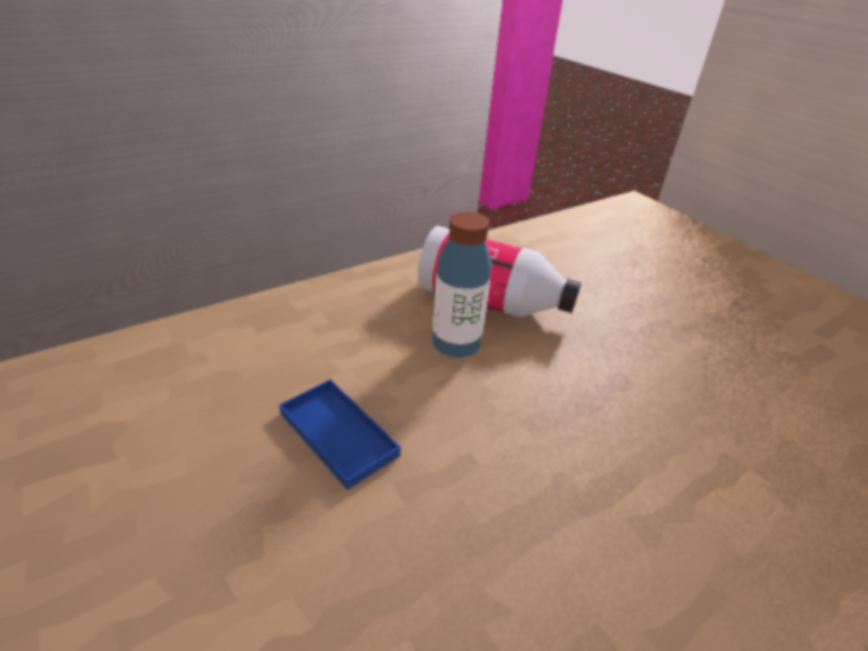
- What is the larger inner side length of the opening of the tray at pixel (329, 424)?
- roughly 82 millimeters
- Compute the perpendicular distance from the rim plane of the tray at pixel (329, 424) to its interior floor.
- roughly 8 millimeters
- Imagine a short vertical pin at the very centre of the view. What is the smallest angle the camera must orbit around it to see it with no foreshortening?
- roughly 37 degrees
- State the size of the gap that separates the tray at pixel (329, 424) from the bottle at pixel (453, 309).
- roughly 96 millimeters
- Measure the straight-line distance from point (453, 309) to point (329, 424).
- roughly 130 millimeters
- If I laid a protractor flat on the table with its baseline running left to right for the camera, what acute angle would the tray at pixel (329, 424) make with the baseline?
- roughly 48 degrees
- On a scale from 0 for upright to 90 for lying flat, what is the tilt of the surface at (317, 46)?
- roughly 0 degrees
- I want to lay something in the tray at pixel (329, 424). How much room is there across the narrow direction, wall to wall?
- roughly 41 millimeters
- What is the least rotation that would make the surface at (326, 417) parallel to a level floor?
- roughly 0 degrees
